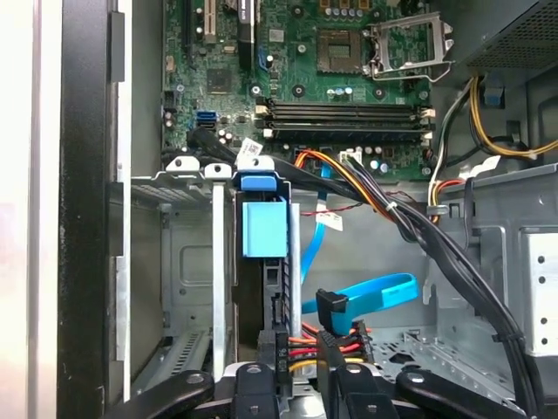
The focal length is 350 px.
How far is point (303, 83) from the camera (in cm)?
31.3
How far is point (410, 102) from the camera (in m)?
0.32
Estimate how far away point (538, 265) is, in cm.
17.0
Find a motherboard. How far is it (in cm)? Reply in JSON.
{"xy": [270, 72], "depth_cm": 31.1}
